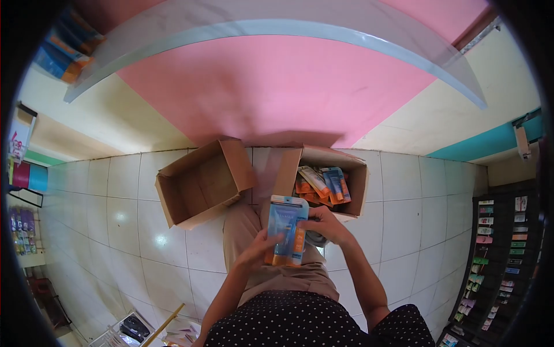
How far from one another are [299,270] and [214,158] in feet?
1.803

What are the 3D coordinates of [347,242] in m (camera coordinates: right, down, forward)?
(0.136, 0.123, 0.313)

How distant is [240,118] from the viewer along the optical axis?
19.26 inches

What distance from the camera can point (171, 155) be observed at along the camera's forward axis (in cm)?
72.1

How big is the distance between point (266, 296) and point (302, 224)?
0.543ft

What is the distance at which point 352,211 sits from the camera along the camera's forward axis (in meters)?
0.561

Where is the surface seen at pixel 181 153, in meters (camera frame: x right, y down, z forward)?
(-0.444, -0.122, 0.728)

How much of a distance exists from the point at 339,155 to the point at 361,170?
102 mm

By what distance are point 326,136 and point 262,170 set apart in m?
0.297

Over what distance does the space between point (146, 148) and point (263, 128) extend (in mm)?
607

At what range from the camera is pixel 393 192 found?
29.34 inches

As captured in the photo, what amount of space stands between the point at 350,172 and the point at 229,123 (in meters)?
0.489

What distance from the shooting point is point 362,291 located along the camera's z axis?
0.970 feet

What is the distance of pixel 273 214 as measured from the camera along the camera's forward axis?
0.360 m

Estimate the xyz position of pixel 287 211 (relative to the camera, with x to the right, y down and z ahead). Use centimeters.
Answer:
(1.8, 6.5, 35.5)

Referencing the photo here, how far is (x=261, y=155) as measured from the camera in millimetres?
746

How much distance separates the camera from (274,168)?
75.0 cm

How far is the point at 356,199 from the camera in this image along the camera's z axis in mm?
561
